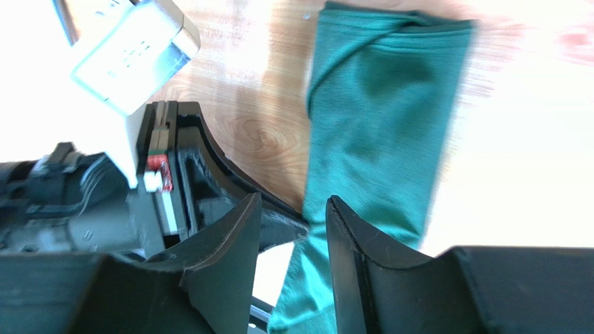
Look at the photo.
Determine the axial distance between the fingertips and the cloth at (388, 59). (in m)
0.070 m.
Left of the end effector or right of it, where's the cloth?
Right.
